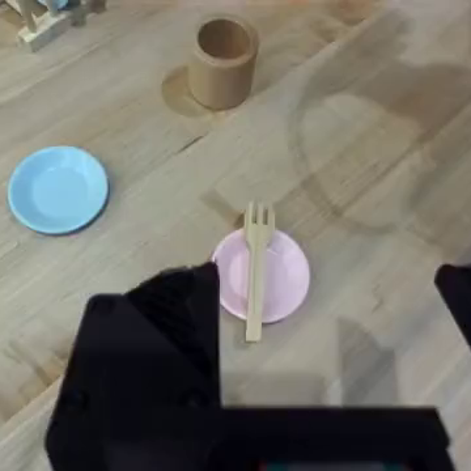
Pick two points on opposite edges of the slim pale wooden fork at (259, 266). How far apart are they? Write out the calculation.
Real size: about 11.0 cm
Opposite edges: (259, 203), (259, 339)
Size in pixels = 339 - 203 = 136 px
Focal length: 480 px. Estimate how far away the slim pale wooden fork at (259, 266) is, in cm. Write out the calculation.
Depth = focal length * real size / size in pixels = 480 * 11.0 / 136 = 38.8 cm
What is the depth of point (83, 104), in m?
0.431
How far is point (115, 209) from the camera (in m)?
0.396
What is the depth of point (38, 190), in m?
0.393
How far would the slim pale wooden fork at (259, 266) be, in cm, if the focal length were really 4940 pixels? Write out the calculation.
Depth = focal length * real size / size in pixels = 4940 * 11.0 / 136 = 399.6 cm
